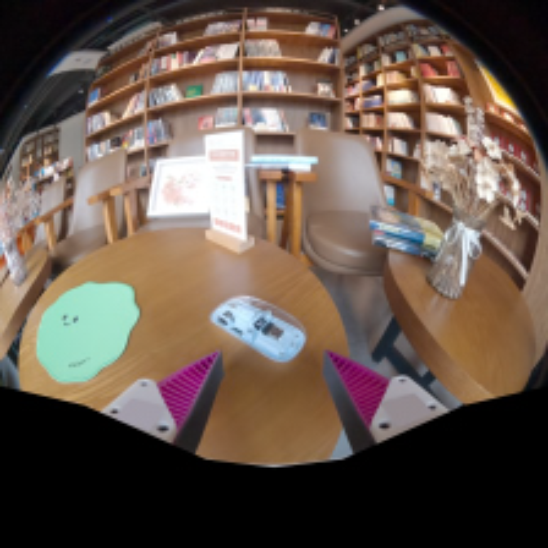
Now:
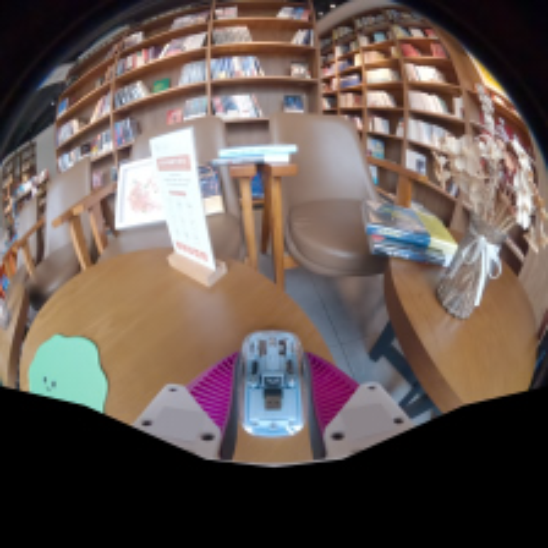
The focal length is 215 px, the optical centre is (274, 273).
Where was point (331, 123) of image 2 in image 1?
[350, 141]
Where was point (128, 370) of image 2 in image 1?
[162, 304]
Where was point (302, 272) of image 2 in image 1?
hidden
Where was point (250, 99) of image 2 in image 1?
[278, 113]
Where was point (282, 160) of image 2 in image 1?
[305, 168]
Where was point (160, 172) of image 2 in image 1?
[210, 162]
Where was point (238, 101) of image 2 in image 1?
[266, 115]
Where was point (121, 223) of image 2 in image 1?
[153, 212]
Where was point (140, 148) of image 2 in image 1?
[176, 147]
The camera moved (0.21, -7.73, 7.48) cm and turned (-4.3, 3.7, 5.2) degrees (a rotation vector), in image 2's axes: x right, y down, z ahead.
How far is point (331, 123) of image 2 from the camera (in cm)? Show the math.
In image 1: (350, 141)
Lens distortion: too large to triangulate
Depth by eye ~ 79.9 cm
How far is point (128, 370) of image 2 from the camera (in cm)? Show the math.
In image 1: (162, 304)
Lens distortion: too large to triangulate
Depth by eye ~ 18.9 cm
